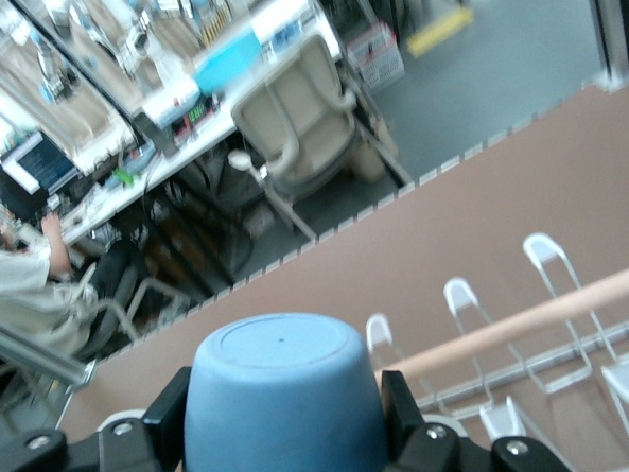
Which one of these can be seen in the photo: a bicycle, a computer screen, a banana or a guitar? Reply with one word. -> Screen
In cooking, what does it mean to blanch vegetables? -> It means boiling them briefly and then cooling them quickly, usually in ice water.
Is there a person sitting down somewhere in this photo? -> Yes, at the left.
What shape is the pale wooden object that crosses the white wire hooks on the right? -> It is a long, thin, straight rod.
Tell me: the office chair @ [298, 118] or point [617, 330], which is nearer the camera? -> point [617, 330]
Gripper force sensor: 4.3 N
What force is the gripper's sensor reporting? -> The gripper's force sensor reports 4.3 N.
